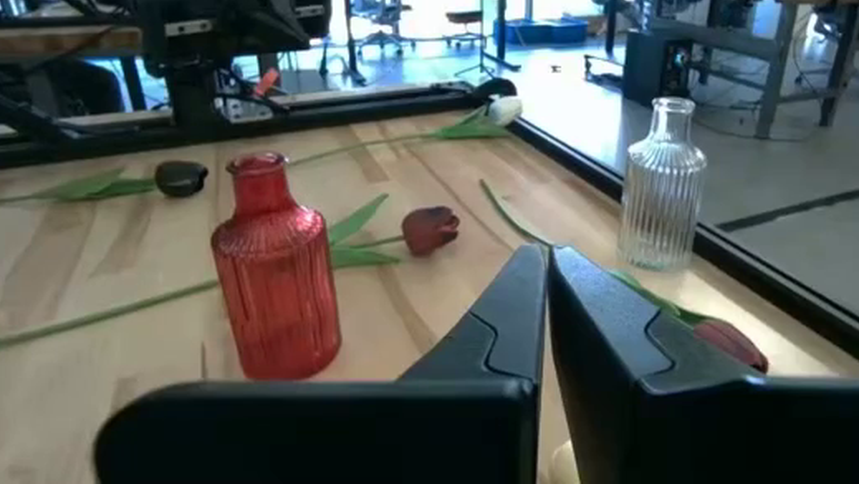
Question: how much left or right till im lined up with the red vase
(Unit: inches) Roughly is fine.
Answer: 5 inches left

Question: State the distance between the gripper fingertips and the leaf seen at <351, 224>. (Unit: inches) Roughly is fine.
Answer: approx. 14 inches

Question: What is the remaining forward travel for the fingers to reach the red tulip seen at <429, 224> (inches)? Roughly is fine.
Answer: approx. 11 inches

Question: Estimate how much forward motion is left before the fingertips come level with the red vase. (Unit: inches) Roughly is fine.
Answer: approx. 6 inches

Question: Am I to the right of the red tulip seen at <429, 224>, meaning I should slide left?
Answer: yes

